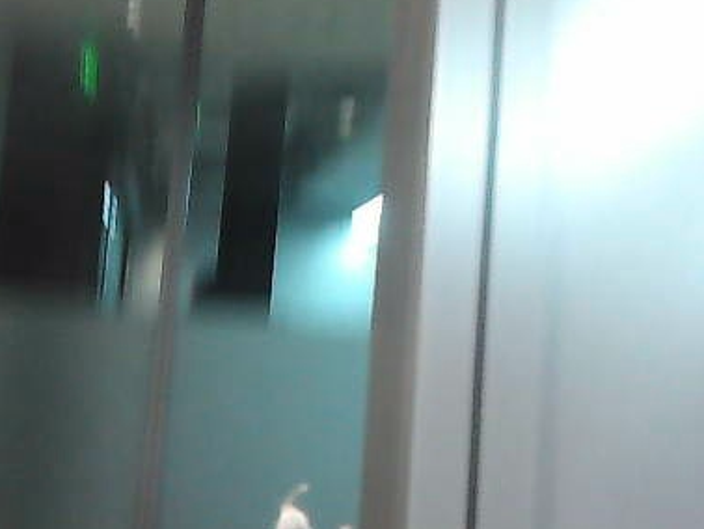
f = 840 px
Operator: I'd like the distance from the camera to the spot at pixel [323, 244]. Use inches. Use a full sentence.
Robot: The spot at pixel [323, 244] is at a depth of 122.9 in.
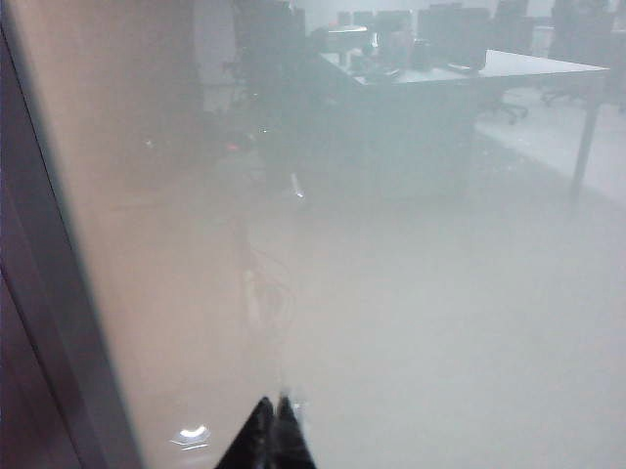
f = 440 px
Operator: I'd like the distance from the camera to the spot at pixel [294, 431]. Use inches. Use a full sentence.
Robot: The spot at pixel [294, 431] is at a depth of 3.3 in.
